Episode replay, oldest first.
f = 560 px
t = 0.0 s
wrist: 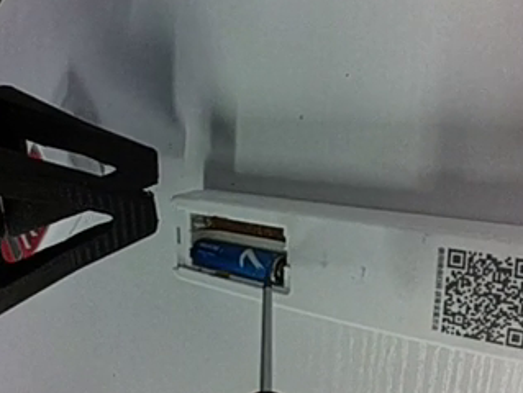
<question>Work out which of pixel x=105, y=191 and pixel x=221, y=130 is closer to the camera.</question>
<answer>pixel x=105, y=191</answer>
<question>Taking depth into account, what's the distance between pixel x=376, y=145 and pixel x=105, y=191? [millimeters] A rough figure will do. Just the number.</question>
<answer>92</answer>
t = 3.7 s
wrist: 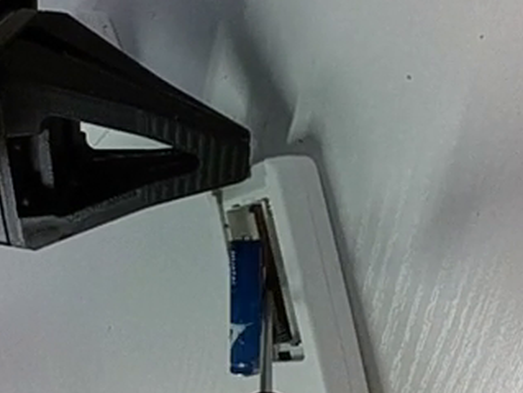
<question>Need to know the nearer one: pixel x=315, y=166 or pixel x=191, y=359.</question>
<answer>pixel x=315, y=166</answer>
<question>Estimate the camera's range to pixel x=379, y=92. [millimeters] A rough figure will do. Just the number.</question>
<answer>161</answer>
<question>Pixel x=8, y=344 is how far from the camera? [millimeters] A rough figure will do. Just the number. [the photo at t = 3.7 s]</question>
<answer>380</answer>
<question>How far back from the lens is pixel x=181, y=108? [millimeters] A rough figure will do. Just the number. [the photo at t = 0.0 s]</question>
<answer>244</answer>
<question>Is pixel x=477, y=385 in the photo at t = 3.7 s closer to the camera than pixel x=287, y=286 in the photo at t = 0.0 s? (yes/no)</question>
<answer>Yes.</answer>
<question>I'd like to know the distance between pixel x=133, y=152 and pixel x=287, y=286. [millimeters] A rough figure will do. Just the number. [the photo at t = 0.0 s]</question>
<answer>88</answer>
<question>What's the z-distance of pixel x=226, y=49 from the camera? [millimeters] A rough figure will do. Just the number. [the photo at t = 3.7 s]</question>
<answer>200</answer>
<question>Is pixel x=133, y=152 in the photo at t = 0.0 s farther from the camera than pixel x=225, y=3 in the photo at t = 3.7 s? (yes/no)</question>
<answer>Yes.</answer>
